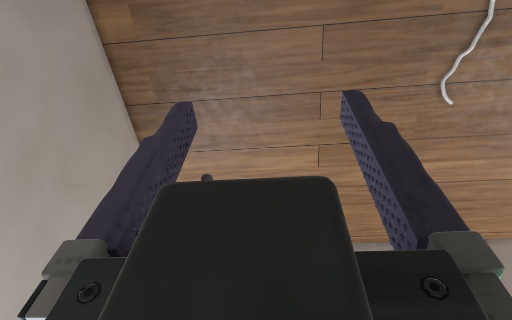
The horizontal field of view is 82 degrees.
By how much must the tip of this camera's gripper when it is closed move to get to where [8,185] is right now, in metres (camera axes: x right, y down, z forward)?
(-0.661, 0.095, 0.621)

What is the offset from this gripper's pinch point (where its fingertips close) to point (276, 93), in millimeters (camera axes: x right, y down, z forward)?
(87, -272, 1176)

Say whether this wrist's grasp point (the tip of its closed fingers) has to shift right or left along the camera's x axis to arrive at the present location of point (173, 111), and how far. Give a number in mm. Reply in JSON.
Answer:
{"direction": "left", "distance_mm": 49}

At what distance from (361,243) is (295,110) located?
1040 millimetres

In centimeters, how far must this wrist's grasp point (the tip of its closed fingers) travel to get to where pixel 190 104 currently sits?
4.2

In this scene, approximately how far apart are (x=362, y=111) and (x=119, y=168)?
1.37 metres

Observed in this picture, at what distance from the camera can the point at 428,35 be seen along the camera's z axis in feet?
3.87

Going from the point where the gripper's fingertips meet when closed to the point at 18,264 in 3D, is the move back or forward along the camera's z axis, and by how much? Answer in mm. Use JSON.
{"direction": "forward", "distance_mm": 638}

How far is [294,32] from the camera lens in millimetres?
1191

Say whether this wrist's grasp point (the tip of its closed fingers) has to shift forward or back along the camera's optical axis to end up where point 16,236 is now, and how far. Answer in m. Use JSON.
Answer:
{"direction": "forward", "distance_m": 0.637}

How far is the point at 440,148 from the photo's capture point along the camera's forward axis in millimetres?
1476

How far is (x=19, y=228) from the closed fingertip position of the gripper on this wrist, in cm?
94.4

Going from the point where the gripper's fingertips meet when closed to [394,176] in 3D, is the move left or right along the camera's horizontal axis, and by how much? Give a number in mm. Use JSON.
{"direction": "right", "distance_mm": 40}

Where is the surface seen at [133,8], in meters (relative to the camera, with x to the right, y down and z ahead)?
(-0.479, -0.593, 1.163)

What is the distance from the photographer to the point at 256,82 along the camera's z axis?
1.32m

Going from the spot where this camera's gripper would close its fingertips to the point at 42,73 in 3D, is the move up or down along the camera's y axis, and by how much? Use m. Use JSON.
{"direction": "up", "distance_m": 0.240}

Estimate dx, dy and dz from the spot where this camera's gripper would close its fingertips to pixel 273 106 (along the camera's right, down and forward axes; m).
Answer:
(0.075, -0.220, 1.214)

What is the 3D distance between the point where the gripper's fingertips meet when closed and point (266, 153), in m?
1.37

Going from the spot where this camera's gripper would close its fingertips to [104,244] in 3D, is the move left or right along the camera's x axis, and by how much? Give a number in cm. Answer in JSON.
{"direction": "left", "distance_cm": 4.8}

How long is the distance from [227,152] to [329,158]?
1.733ft
